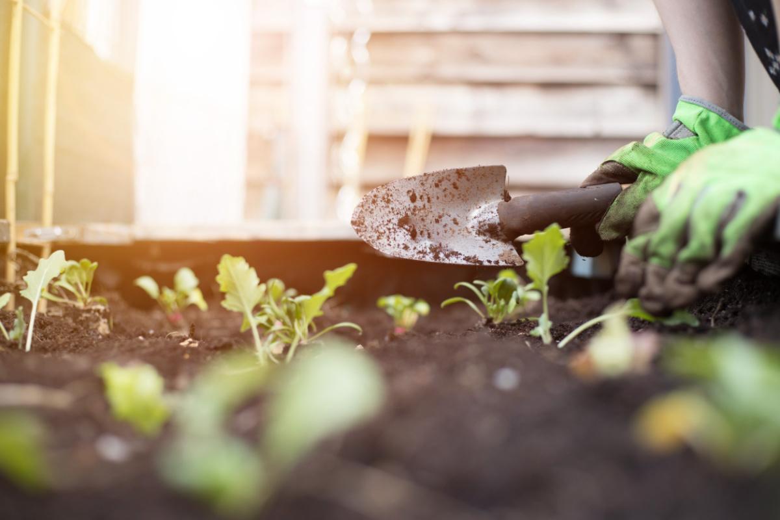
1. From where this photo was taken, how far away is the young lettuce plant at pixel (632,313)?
The young lettuce plant at pixel (632,313) lies at roughly 17.0 inches from the camera.
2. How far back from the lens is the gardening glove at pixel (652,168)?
The gardening glove at pixel (652,168) is at a depth of 22.1 inches.
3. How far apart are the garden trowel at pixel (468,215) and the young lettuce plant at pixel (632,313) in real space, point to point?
Going straight from the garden trowel at pixel (468,215) to the young lettuce plant at pixel (632,313) covers 10.3 inches.
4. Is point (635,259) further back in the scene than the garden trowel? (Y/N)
N.
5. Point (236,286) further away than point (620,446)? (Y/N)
Y.
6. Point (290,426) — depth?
From the lens, point (290,426) is about 11.0 inches away.
